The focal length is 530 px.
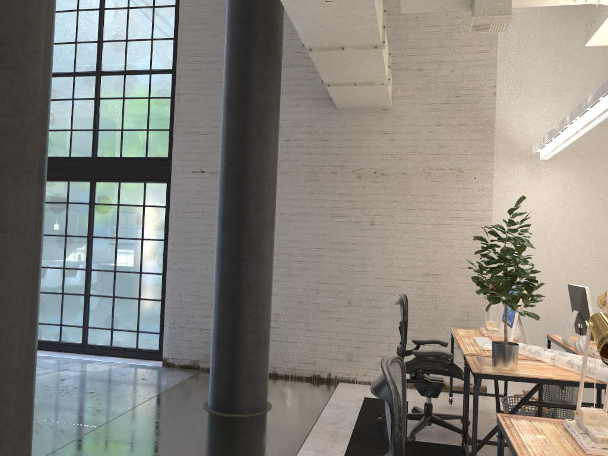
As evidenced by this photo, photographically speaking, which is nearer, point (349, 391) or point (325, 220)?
point (349, 391)

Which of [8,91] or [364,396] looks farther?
[364,396]

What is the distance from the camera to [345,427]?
4277 millimetres

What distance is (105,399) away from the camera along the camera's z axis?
477cm

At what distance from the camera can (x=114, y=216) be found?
671 centimetres

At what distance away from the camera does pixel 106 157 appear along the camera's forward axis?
22.0ft

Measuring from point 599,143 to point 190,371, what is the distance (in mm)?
4971

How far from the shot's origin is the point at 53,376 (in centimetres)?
552

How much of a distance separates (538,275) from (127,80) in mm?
5406

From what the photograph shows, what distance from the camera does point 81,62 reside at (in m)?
6.89

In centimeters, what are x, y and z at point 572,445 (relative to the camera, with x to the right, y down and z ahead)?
(102, 80, 201)

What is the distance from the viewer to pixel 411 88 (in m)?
5.68

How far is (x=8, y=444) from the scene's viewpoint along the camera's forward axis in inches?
66.1

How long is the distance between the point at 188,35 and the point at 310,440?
476 centimetres

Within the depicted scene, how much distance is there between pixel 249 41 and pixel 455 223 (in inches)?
109

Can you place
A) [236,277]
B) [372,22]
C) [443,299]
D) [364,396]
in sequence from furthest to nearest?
[443,299] → [364,396] → [236,277] → [372,22]

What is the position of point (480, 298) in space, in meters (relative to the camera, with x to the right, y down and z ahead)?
(1.83, 0.65, 5.46)

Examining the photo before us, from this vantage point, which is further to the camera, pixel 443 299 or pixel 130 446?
pixel 443 299

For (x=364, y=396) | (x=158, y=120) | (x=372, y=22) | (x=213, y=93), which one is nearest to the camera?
(x=372, y=22)

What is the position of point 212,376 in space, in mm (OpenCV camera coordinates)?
(-804, 1228, 4616)

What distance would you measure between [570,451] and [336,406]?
10.1 ft

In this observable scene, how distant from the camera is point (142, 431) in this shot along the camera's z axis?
400cm

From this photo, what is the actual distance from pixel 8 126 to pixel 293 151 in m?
4.40
